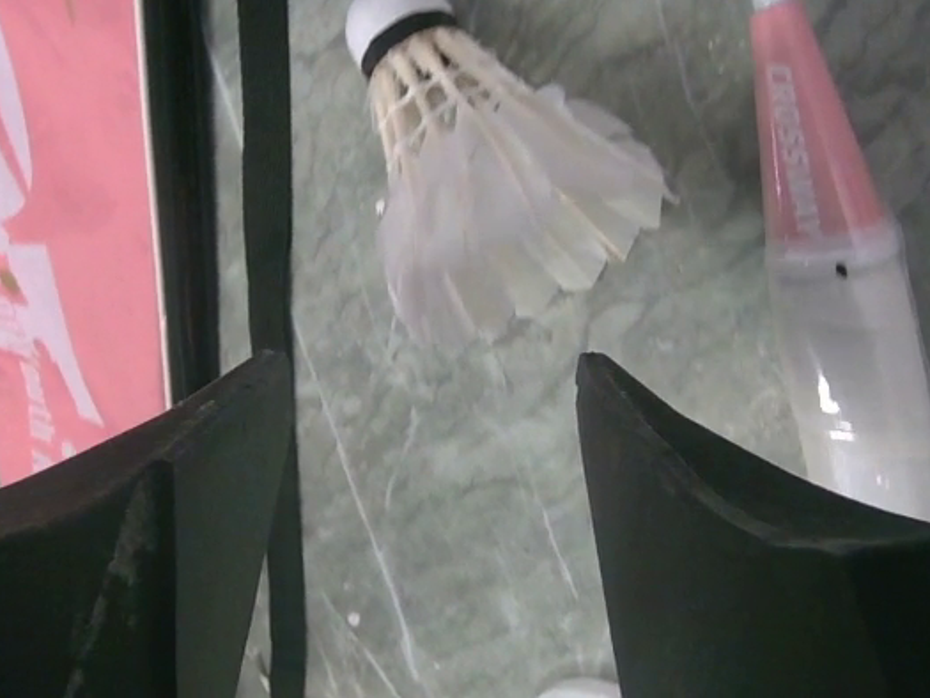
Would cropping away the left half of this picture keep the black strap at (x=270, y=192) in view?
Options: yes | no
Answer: no
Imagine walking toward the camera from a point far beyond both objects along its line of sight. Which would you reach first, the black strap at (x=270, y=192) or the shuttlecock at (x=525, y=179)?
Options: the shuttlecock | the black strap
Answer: the black strap
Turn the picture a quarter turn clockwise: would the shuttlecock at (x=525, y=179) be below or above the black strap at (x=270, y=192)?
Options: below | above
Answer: below
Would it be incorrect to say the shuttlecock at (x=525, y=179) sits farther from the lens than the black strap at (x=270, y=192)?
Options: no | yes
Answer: yes
